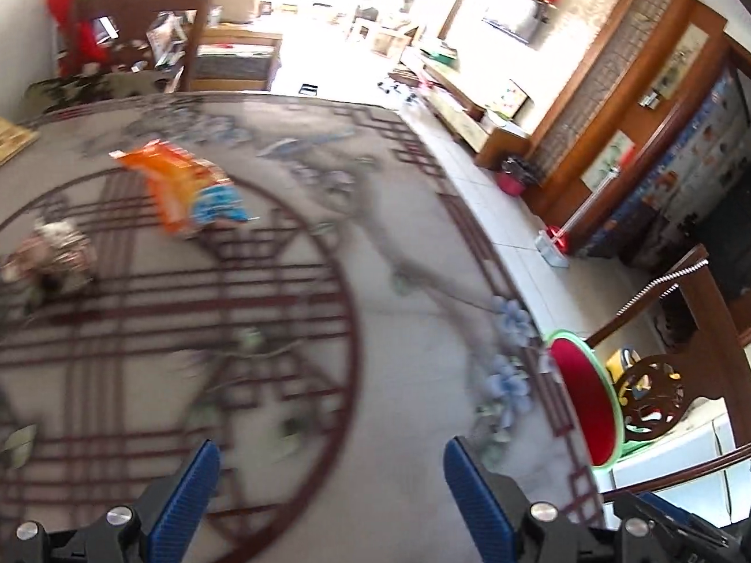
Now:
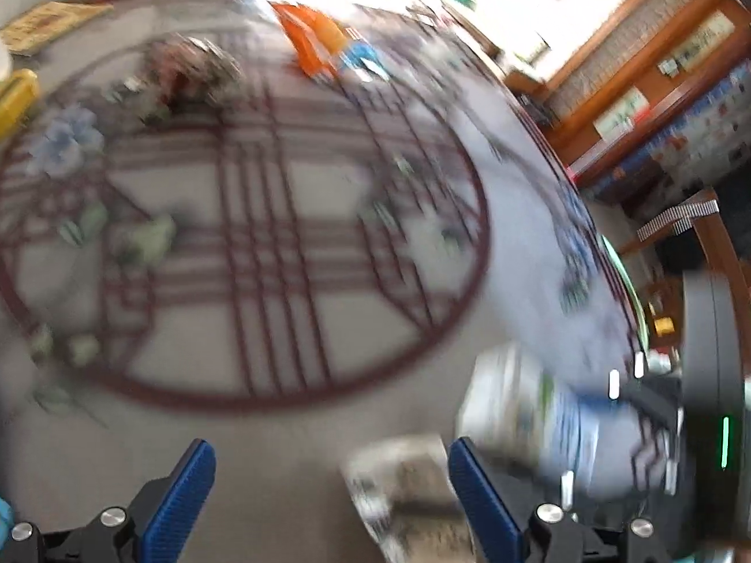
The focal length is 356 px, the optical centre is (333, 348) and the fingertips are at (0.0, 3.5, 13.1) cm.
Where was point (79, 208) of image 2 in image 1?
out of view
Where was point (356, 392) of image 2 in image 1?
out of view
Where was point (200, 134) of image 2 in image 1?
[61, 328]
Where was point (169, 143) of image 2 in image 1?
[37, 339]
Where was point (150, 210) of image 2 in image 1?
[19, 417]
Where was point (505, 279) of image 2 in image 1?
[366, 463]
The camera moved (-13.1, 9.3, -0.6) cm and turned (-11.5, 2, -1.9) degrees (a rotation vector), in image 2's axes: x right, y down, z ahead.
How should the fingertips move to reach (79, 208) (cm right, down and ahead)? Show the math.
Match in image 1: out of view, so can't triangulate
Depth ≈ 17.5 cm
Right of the camera ≈ -16.6 cm
Down from the camera ≈ -9.2 cm
Offset = (right, down, depth) - fingertips = (-16.6, -9.2, 17.5) - (0.0, 3.5, 13.1) = (-16.6, -12.7, 4.4) cm
Between the fingers? no
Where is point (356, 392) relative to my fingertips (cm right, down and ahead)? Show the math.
Match in image 1: out of view, so can't triangulate
Depth ≈ 19.8 cm
Right of the camera = (x - centre x) × depth / focal length = (356 - 333) × 19.8 / 356 = 1.3 cm
Down from the camera = (y - centre y) × depth / focal length = (392 - 348) × 19.8 / 356 = 2.4 cm
Offset = (right, down, depth) - fingertips = (1.3, 2.4, 19.8) - (0.0, 3.5, 13.1) = (1.3, -1.1, 6.7) cm
Between the fingers? no
